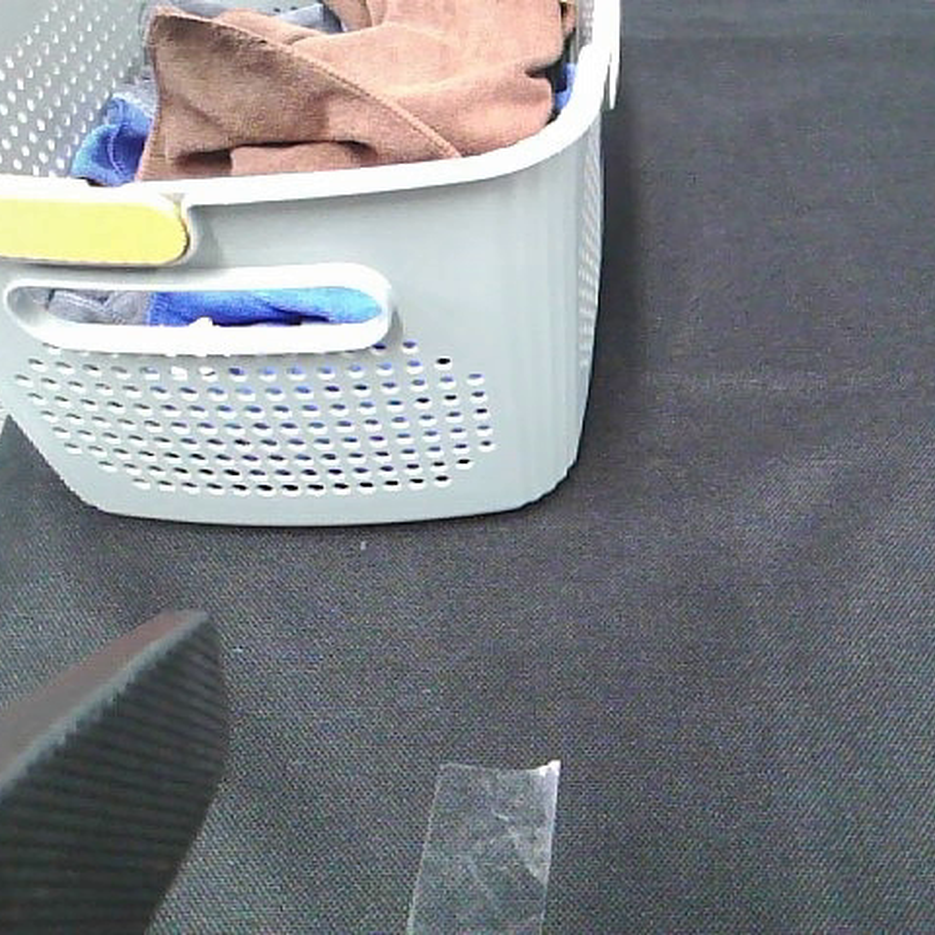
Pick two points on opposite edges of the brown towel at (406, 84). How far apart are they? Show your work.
Real size ≈ 18.7 cm
Edges: (159, 93), (549, 79)
Size in pixels = √((549 − 159)² + (93 − 79)²) = 390 px
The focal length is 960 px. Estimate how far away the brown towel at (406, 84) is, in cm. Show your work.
Depth = focal length × real size / size in pixels = 960 × 18.7 / 390 = 46.0 cm
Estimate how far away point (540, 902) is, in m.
0.33
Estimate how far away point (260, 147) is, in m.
0.46
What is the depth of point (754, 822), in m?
0.34
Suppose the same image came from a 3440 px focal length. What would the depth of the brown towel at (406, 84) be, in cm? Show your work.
Depth = focal length × real size / size in pixels = 3440 × 18.7 / 390 = 164.9 cm
